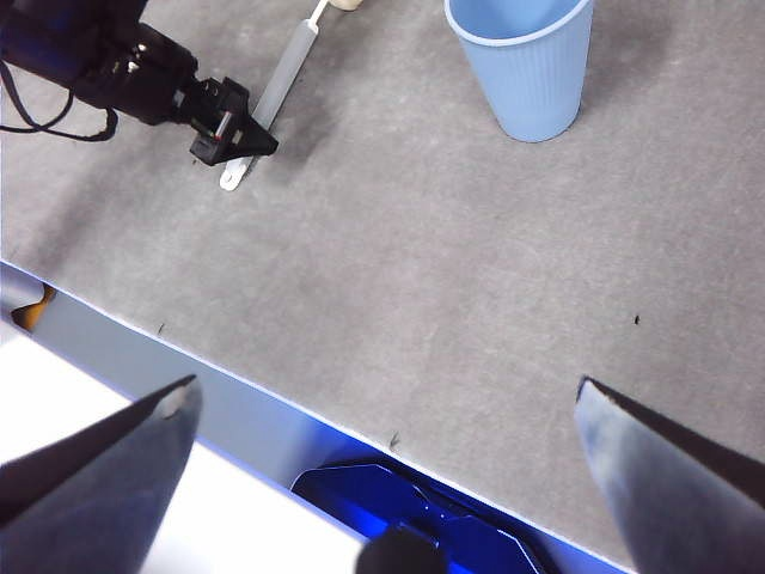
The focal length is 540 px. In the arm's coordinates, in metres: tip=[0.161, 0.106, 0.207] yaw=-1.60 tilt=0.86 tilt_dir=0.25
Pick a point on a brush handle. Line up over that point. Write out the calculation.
Brush handle: pixel (281, 84)
Where the gripper would land: (497, 479)
Gap right in the picture ≈ -0.158 m
Gap up in the picture ≈ 0.324 m
Picture right, in the arm's axes = (cos(yaw), sin(yaw)) = (cos(-1.60), sin(-1.60)) = (-0.029, -1.000)
Picture up, in the arm's axes = (-sin(yaw), cos(yaw)) = (1.000, -0.029)
Move = gap right * picture right + gap up * picture up = -0.158 * (-0.029, -1.000) + 0.324 * (1.000, -0.029) = (0.329, 0.149) m
Goal = tip + move = (0.161, 0.106) + (0.329, 0.149) = (0.490, 0.255) m
Distance to move = sqrt(0.329^2 + 0.149^2) = 0.361 m
Lined up before the move (within 0.02 m)? 0.361 >= 0.02, so no
